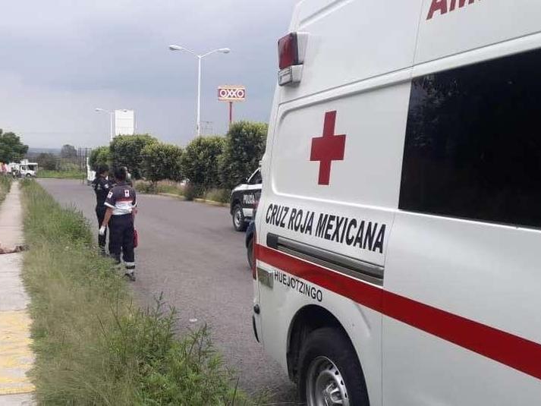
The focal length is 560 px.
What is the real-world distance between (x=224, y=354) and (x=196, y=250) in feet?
21.9

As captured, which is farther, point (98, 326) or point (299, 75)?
point (98, 326)

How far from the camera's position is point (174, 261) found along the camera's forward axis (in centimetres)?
1057

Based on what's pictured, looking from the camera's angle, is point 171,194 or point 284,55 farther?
point 171,194

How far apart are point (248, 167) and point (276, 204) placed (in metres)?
18.4

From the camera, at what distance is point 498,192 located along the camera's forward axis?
215cm

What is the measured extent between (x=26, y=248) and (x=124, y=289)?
4689 millimetres

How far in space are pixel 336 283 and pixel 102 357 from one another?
193 cm

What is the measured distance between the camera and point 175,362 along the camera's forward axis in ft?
11.9

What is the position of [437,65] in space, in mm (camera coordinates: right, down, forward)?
(724, -596, 2474)

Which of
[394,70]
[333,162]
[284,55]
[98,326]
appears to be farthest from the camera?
[98,326]

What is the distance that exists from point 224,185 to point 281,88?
20225mm

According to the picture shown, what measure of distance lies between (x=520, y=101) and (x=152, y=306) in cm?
557

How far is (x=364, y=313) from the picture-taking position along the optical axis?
277cm

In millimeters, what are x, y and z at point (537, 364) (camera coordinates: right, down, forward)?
(861, 522, 1849)

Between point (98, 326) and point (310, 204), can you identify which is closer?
point (310, 204)

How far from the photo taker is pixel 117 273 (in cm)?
711

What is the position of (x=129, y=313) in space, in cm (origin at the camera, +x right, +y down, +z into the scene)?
(-128, 99, 507)

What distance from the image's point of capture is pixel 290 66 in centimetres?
388

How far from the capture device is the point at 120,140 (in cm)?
4643

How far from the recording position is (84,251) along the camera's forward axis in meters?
8.56

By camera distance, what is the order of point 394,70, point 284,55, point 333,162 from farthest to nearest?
point 284,55, point 333,162, point 394,70

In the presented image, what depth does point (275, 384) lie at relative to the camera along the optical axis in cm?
455
